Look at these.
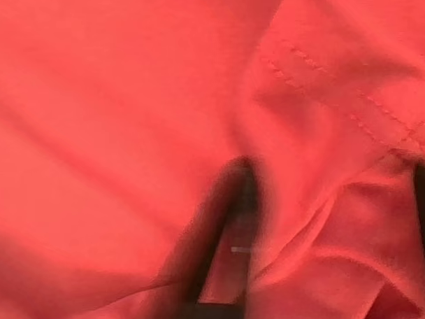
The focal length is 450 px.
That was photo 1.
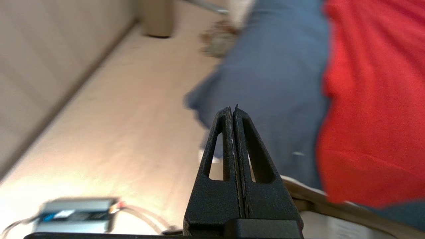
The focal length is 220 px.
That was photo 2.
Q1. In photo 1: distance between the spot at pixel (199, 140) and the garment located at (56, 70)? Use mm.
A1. 45 mm

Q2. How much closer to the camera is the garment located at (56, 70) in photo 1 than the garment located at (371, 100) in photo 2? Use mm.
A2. 179 mm

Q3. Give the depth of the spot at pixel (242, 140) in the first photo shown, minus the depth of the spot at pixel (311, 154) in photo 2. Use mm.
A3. -250 mm

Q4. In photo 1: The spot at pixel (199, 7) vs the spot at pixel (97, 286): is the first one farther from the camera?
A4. No

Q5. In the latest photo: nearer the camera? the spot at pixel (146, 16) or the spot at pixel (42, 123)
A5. The spot at pixel (42, 123)

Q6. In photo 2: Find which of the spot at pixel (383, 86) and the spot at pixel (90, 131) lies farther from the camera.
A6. The spot at pixel (90, 131)

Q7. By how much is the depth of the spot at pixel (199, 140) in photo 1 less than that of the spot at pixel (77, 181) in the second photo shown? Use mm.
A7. 575 mm

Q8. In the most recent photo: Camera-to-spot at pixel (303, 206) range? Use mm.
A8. 643 mm

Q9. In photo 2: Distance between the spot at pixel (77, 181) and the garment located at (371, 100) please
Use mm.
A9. 822 mm

